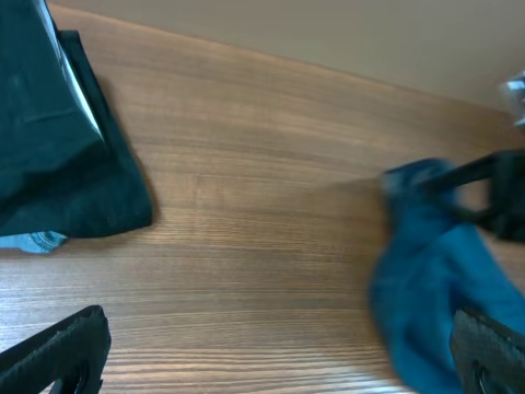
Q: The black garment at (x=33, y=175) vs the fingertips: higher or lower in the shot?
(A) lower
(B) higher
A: B
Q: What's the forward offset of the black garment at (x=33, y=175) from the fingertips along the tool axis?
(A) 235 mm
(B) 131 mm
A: A
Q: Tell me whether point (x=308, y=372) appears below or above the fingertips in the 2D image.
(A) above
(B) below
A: B
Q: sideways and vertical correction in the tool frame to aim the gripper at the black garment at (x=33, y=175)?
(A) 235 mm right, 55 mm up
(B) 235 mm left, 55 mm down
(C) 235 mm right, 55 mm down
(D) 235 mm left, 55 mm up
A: B
